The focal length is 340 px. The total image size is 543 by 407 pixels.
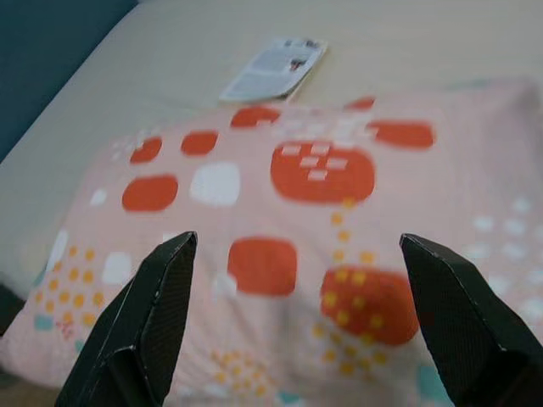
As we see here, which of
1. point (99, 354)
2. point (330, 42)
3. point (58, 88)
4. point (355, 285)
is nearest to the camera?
point (99, 354)

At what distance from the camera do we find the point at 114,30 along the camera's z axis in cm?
97.7

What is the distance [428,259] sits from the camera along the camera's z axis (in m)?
0.097

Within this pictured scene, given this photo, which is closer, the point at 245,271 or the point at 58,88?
the point at 245,271

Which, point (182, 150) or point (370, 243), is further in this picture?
point (182, 150)

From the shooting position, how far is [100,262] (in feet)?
1.055

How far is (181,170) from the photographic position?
0.340m

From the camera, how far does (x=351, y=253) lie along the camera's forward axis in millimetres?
245

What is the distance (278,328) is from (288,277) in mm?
36

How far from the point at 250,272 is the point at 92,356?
0.199 m

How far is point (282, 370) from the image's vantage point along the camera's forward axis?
24.3 centimetres

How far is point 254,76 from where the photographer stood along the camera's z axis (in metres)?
0.677

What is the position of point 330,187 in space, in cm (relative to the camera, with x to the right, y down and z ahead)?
(4.5, -0.8, 27.4)

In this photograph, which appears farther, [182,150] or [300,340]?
[182,150]

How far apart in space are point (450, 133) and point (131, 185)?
0.303 m

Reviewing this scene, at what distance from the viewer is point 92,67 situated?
0.906 metres

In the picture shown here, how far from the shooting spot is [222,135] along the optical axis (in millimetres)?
351

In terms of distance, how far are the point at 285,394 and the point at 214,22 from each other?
33.10 inches

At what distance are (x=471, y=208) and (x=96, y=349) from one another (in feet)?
0.834

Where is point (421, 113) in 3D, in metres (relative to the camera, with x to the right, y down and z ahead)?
(0.132, -0.076, 0.310)

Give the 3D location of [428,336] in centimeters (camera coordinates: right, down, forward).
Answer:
(4.3, 3.8, 9.5)

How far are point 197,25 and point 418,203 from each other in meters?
0.797

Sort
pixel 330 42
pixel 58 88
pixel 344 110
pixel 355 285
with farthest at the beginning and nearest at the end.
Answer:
pixel 58 88
pixel 330 42
pixel 344 110
pixel 355 285
